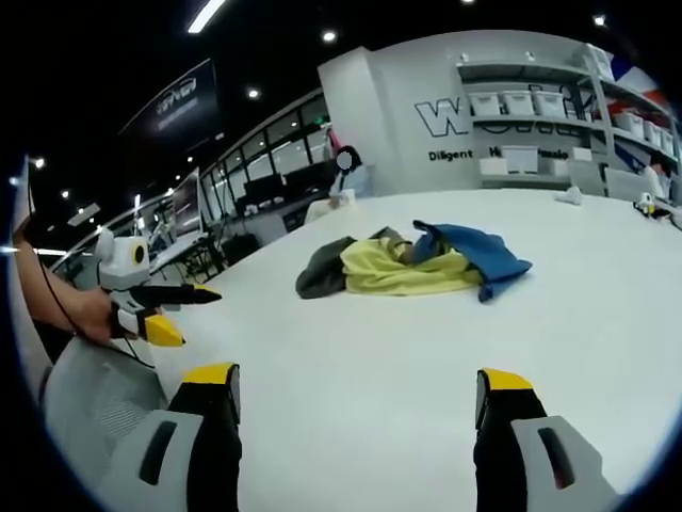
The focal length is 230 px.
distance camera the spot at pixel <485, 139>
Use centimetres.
That's 192.7 centimetres.
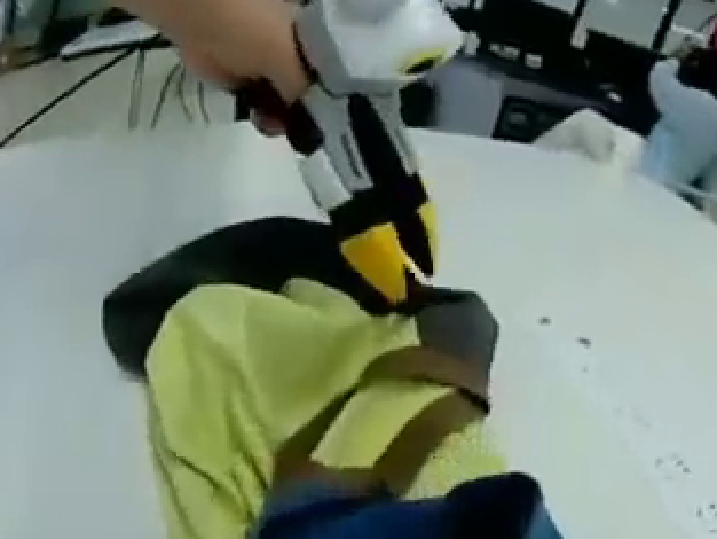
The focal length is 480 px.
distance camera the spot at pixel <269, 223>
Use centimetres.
That's 32.8 centimetres.
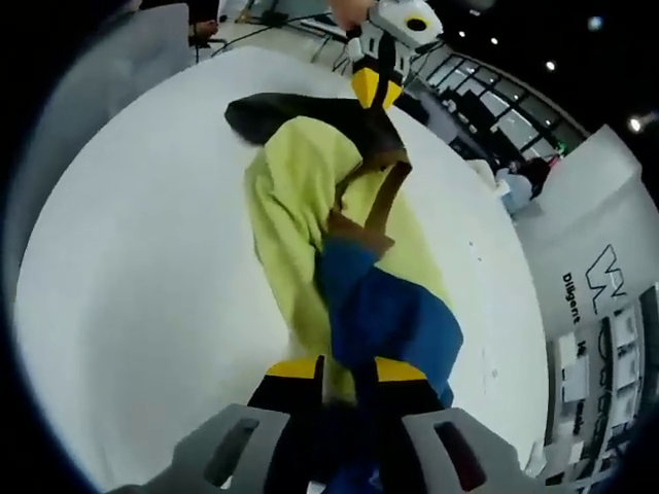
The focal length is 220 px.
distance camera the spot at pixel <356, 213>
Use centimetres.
That's 19.4 centimetres.
